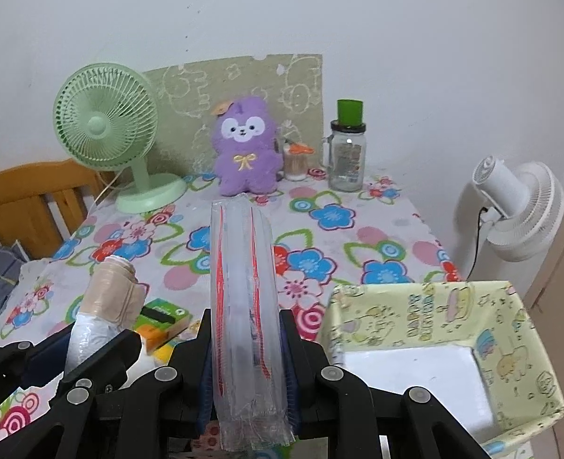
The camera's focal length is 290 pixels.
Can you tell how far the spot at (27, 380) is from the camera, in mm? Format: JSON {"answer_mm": 76}
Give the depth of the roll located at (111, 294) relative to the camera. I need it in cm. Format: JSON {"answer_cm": 12.2}
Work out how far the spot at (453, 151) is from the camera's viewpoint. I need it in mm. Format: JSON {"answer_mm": 690}
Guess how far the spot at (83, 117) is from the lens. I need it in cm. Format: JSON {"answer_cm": 39.2}
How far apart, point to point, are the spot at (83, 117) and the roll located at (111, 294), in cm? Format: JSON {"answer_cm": 44.2}
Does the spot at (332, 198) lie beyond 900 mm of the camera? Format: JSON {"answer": false}
